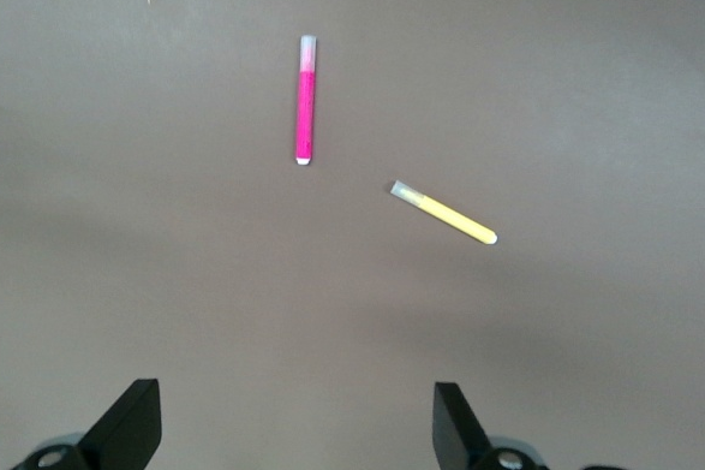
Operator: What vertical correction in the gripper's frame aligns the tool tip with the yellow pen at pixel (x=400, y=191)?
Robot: up: 2.1 inches
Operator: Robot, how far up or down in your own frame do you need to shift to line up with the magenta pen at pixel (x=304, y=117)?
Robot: up: 5.3 inches
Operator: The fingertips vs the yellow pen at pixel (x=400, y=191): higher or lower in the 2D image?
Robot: lower
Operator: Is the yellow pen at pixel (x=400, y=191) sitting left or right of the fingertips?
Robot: right
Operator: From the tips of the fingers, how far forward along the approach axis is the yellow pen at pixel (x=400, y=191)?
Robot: around 14.3 inches
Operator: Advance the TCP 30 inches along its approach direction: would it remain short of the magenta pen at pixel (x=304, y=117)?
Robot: no
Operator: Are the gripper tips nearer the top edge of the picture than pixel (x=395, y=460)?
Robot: yes
